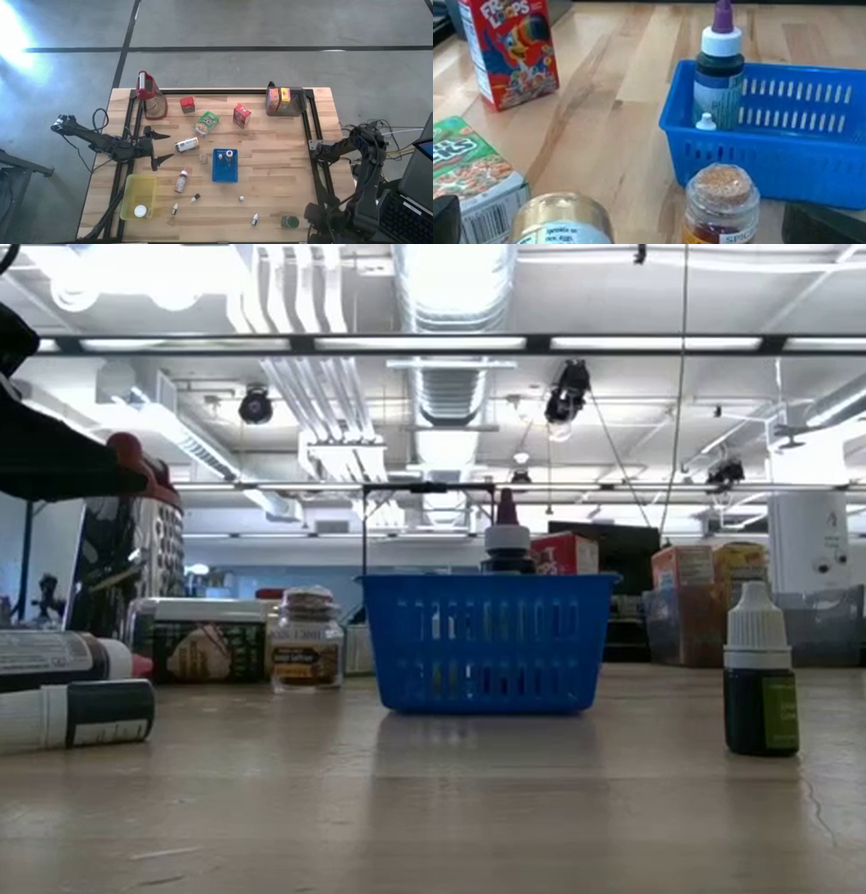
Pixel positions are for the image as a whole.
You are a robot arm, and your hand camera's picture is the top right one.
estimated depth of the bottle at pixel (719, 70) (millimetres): 393
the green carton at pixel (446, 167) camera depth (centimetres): 32.9
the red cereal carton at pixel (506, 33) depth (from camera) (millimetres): 466
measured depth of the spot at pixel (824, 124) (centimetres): 44.4
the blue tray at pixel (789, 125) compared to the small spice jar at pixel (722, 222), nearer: small spice jar
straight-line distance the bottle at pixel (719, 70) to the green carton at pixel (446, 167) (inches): 9.2
